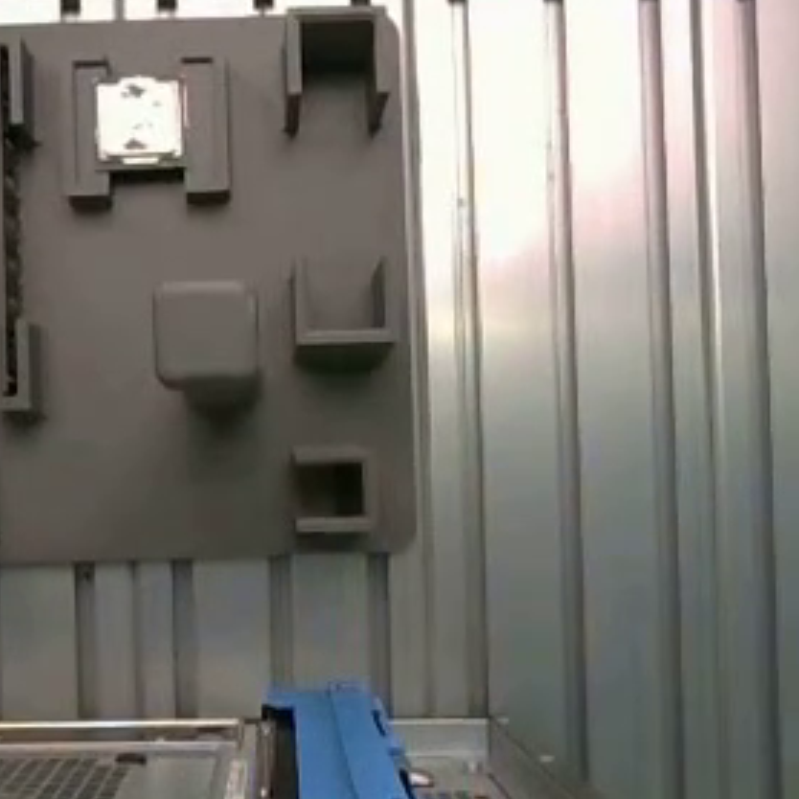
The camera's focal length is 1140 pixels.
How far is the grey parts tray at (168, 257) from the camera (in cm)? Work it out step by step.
True span ~ 21.6 cm
Edges: (144, 23), (159, 558)
Span in the image = sqrt((159 - 144)**2 + (558 - 23)**2) = 535 px
Depth = focal length * true span / span in the image = 1140 * 21.6 / 535 = 46.0 cm
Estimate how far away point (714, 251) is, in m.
0.47
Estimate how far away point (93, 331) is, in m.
0.46
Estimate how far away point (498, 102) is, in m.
0.47
